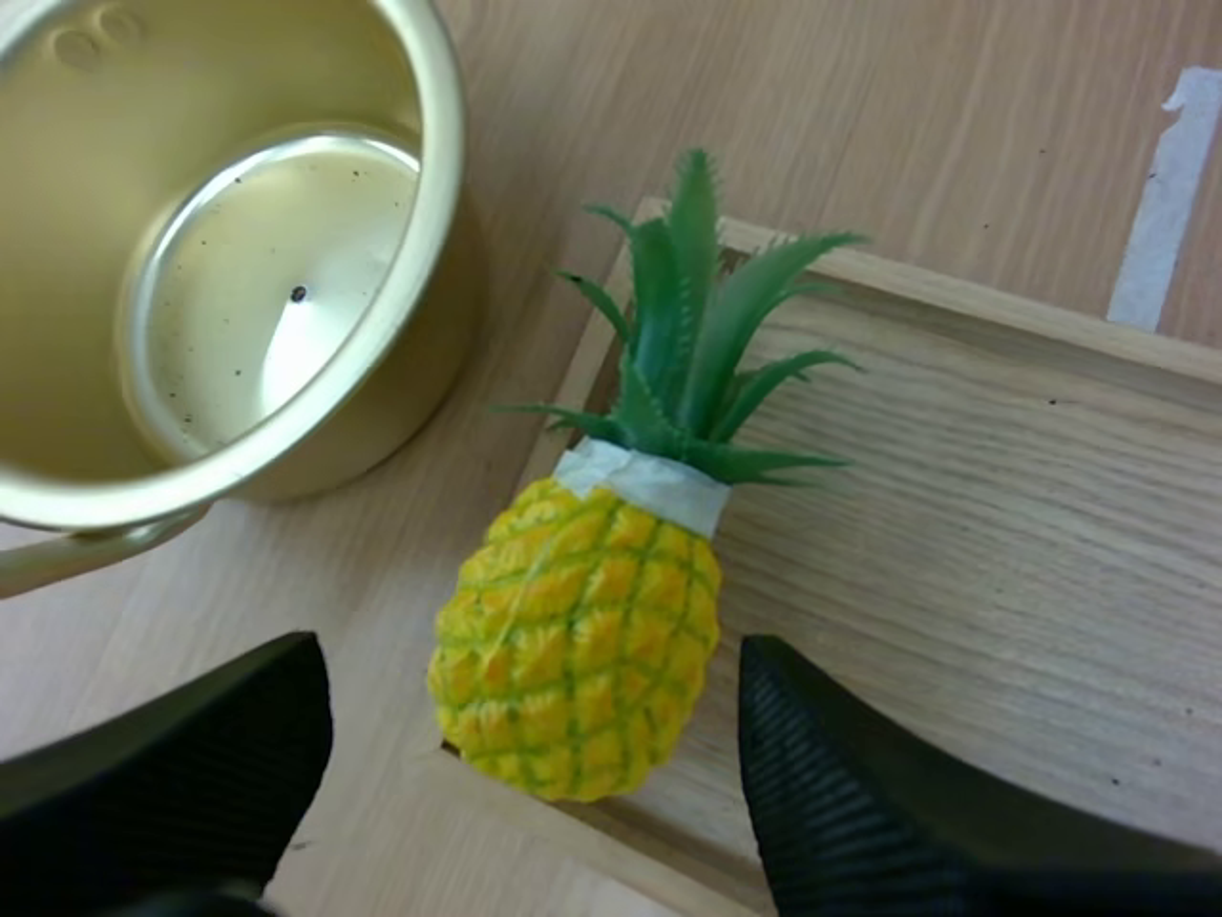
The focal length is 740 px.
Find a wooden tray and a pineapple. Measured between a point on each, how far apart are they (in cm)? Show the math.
Wooden tray: pixel (1003, 577), depth ≈ 17.8 cm
Pineapple: pixel (579, 621), depth ≈ 13.7 cm
Difference across the image ≈ 10.0 cm
Depth difference = 17.8 - 13.7 = 4.1 cm
Total distance = √(difference across the image² + depth difference²) = √(10.0² + 4.1²) = 10.8 cm
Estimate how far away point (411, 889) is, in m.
0.198
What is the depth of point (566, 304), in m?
0.228
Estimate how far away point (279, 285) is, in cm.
24.6
